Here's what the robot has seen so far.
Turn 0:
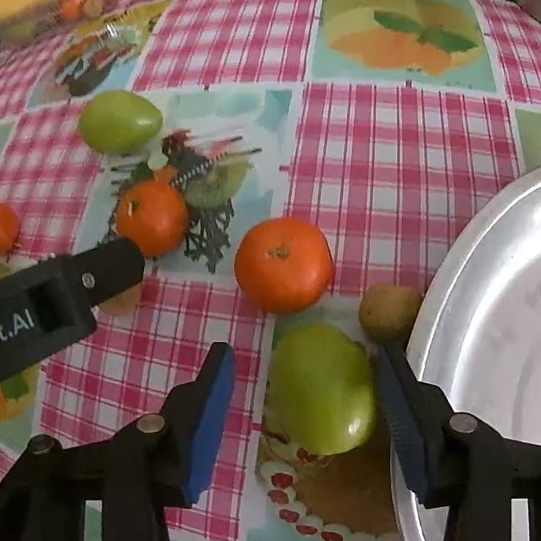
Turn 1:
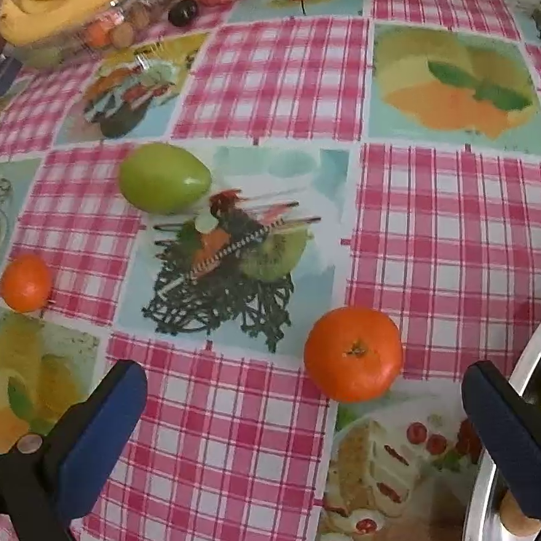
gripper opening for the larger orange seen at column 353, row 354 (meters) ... 0.037
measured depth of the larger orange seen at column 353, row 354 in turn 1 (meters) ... 0.133
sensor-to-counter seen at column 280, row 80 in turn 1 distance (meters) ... 0.227
